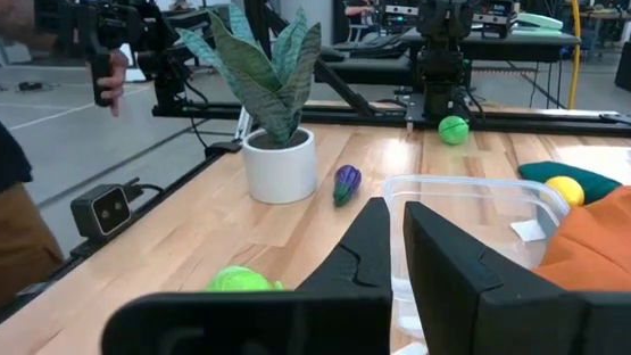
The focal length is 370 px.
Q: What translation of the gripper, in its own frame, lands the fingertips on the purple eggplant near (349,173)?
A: Left: 1.8 centimetres; down: 13.8 centimetres; forward: 34.7 centimetres
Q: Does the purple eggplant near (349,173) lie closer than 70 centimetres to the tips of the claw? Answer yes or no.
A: Yes
